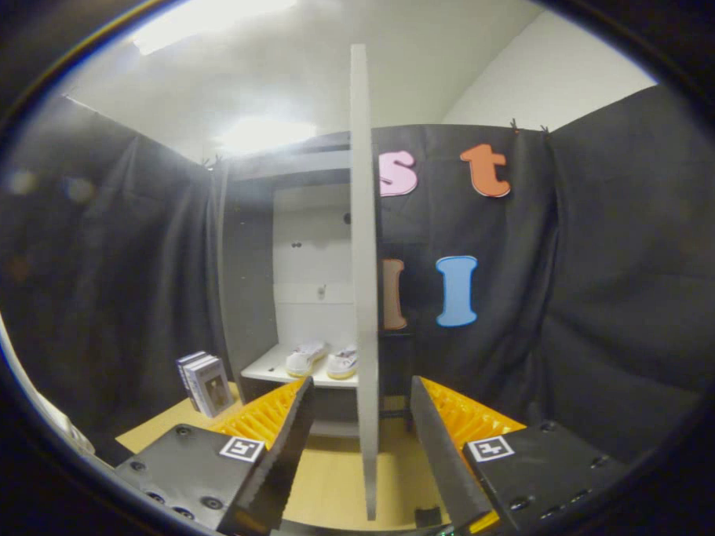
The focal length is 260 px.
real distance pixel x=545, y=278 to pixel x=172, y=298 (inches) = 57
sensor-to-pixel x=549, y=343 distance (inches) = 27
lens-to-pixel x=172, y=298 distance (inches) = 35
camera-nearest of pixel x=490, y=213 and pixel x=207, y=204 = pixel x=490, y=213
